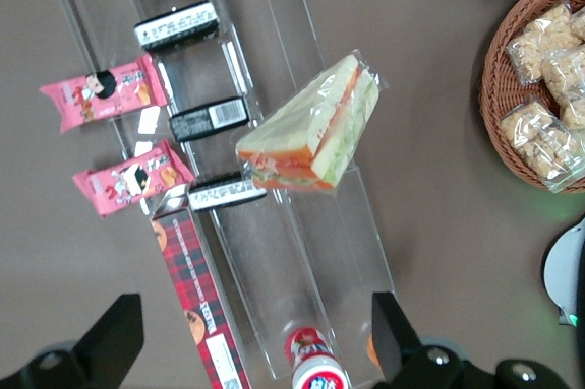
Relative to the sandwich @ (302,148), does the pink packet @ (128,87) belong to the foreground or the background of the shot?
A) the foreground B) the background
B
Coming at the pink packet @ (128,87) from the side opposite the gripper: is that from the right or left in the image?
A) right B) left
B
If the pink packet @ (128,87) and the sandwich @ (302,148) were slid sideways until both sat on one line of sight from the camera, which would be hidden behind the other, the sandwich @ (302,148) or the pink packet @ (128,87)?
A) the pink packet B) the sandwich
A
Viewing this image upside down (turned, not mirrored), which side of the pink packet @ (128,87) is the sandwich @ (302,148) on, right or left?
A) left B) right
A
